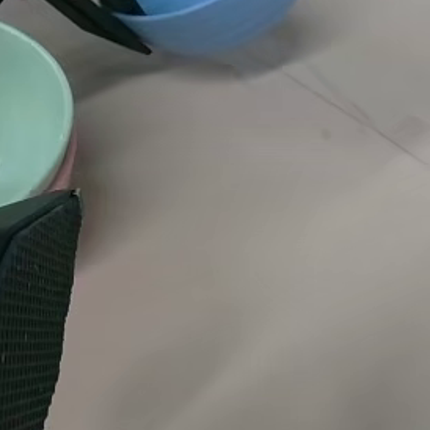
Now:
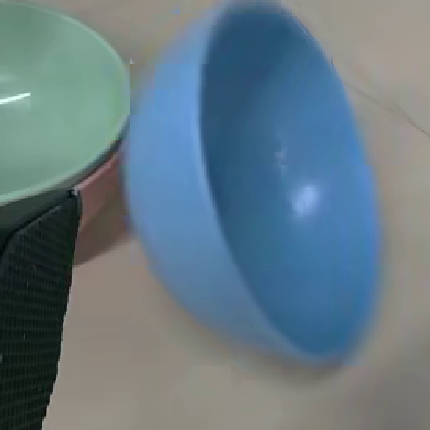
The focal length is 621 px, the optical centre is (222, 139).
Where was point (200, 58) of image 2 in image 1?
moved
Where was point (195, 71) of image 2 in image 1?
moved
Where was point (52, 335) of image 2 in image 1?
on the gripper
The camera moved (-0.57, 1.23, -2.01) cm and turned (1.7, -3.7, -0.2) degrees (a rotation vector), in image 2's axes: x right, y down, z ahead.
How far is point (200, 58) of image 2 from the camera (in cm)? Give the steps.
Same point in image 1: it moved, so can't triangulate
Depth by eye ≈ 19.6 cm
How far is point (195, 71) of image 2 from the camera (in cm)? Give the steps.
Same point in image 1: it moved, so can't triangulate
Depth by eye ≈ 19.1 cm
